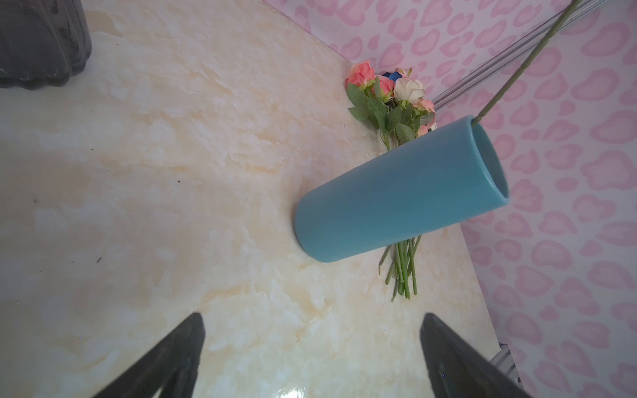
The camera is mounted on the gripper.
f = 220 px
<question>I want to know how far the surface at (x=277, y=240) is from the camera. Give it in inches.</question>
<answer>Approximately 11.2in.</answer>
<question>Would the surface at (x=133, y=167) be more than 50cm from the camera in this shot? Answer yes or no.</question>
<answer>No.</answer>
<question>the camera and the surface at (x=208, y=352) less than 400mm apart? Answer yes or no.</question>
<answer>Yes.</answer>
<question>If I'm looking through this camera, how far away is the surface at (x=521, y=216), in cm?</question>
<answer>Approximately 62.4cm.</answer>
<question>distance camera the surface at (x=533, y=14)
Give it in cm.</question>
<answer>Approximately 57.4cm.</answer>
